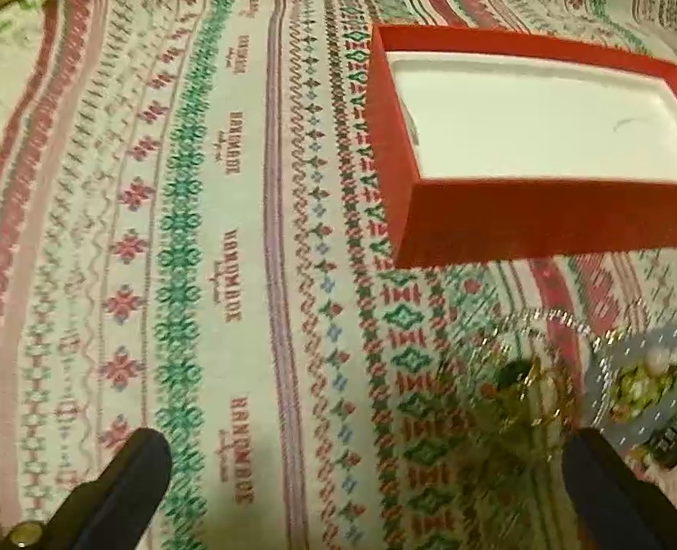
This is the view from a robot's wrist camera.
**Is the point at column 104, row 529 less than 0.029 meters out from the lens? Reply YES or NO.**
NO

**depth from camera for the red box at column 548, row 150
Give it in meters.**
About 0.180 meters.

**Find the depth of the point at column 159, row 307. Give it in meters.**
Approximately 0.184 meters.

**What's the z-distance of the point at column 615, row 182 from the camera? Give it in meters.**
Depth: 0.146 meters.

